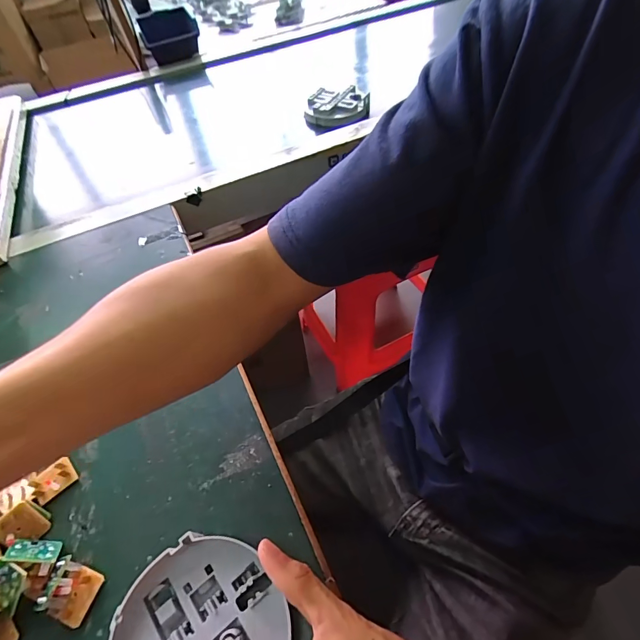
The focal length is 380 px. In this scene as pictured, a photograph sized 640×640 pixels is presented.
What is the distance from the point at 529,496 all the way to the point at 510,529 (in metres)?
0.063

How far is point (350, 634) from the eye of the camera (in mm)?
211

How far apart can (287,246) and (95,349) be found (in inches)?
4.99

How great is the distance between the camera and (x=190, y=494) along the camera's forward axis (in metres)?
0.293

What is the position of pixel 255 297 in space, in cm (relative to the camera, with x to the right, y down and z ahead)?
(-4.2, -1.5, 25.1)

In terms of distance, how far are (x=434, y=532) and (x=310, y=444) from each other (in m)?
0.188

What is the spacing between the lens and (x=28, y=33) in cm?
167.9

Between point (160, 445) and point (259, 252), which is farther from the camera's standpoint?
point (160, 445)

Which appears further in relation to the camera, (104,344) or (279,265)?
(279,265)

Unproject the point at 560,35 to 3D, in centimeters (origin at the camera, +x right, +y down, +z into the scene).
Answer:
(11.1, -13.2, 17.6)

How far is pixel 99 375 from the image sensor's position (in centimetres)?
18.5

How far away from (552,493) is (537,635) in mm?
182

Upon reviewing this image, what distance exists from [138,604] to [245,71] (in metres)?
0.971

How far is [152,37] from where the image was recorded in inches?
29.87

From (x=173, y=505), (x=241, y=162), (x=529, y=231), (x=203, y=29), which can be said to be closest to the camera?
(x=529, y=231)

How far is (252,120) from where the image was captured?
41.65 inches

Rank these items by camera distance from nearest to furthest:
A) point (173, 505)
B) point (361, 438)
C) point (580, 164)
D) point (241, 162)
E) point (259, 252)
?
point (580, 164) < point (259, 252) < point (173, 505) < point (361, 438) < point (241, 162)

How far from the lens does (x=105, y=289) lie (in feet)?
1.429

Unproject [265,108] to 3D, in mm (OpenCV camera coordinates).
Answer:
(-150, -579, 1048)

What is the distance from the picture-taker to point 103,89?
0.758 meters

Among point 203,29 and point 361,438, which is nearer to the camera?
point 361,438

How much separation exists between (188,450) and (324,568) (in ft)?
0.452

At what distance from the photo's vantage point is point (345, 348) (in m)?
1.022
